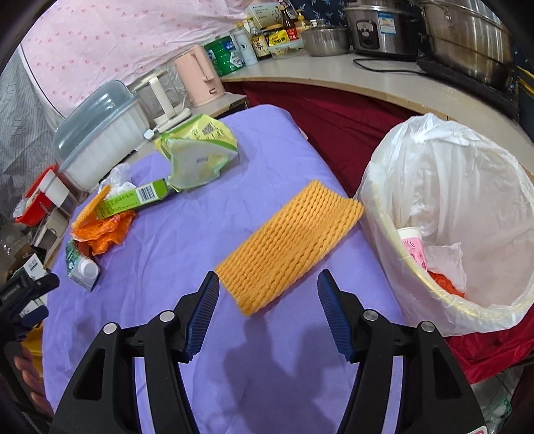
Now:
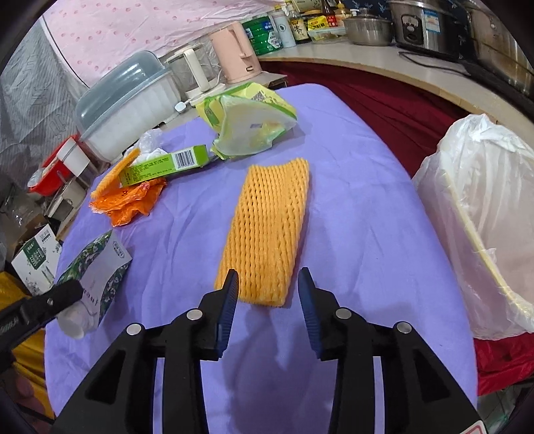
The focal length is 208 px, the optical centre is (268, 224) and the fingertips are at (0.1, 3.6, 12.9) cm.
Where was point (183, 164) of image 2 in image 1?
[145, 198]
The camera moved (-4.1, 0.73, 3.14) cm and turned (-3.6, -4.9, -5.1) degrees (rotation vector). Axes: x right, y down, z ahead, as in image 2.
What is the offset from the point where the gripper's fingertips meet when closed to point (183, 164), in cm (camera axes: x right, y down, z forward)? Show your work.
Match in image 1: (145, 198)
Lens distortion: too large to triangulate
Estimated depth ≈ 24.2 cm
Right of the camera ≈ -11.0 cm
Down from the camera ≈ -7.7 cm
Offset = (right, down, depth) − fingertips = (-11.0, -7.7, 24.2) − (0.1, 3.6, 12.9) = (-11.1, -11.3, 11.3) cm
If I closed now, would that point be between the fingertips? no
